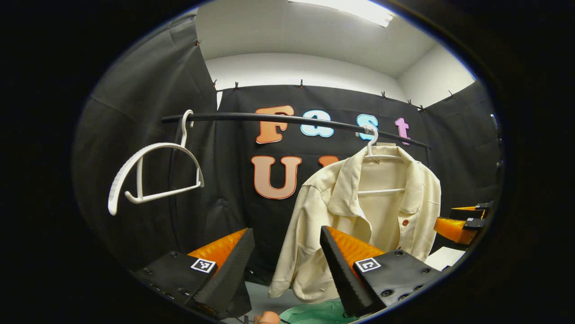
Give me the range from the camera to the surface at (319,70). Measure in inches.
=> 54.7
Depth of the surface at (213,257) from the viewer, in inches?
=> 3.0
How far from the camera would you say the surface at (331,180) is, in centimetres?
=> 36.6
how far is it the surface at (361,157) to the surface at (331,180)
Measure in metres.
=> 0.105
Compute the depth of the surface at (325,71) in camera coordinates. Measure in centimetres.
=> 139.3
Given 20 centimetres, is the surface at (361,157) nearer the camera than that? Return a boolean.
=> false
